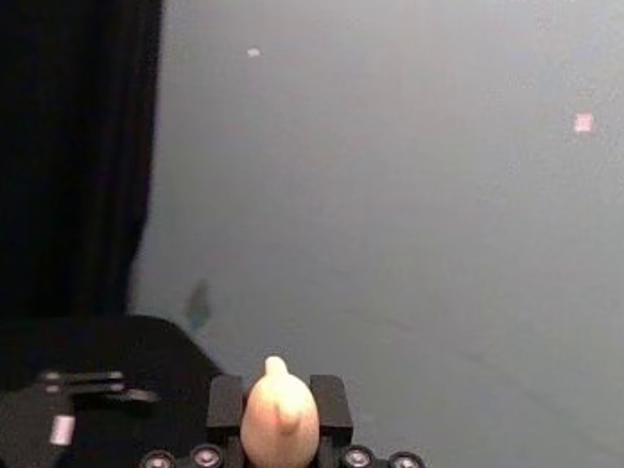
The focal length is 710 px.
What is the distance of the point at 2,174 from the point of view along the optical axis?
96.6 cm

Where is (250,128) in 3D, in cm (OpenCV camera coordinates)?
(-7.2, -12.2, 80.1)

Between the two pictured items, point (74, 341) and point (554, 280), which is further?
point (74, 341)

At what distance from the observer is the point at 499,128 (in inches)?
20.18

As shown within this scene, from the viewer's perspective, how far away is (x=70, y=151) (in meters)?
1.016

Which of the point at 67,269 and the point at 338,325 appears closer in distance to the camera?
the point at 338,325

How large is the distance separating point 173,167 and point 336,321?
0.414 m

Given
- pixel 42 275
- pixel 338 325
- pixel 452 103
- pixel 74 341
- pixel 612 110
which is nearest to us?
pixel 612 110

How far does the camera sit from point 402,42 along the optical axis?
0.593 metres

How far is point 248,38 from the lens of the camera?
80.5 centimetres

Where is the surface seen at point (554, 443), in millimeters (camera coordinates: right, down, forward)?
(154, 133, 481)

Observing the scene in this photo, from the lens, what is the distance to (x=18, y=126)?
0.960 metres

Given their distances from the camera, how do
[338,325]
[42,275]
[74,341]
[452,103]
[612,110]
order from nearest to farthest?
[612,110] → [452,103] → [338,325] → [74,341] → [42,275]

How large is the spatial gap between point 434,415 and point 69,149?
2.256 feet

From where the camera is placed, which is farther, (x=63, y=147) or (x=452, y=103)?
(x=63, y=147)

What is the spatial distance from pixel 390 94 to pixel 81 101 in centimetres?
57.2

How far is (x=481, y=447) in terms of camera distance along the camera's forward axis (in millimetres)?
531

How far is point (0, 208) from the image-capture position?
0.978 metres

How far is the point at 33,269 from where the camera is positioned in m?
1.033

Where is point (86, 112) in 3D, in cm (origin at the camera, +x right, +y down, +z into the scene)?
(-33.4, -18.1, 101.3)

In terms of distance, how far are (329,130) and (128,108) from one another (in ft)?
1.452

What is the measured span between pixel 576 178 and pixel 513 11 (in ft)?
0.421

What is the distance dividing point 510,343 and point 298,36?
1.249 ft
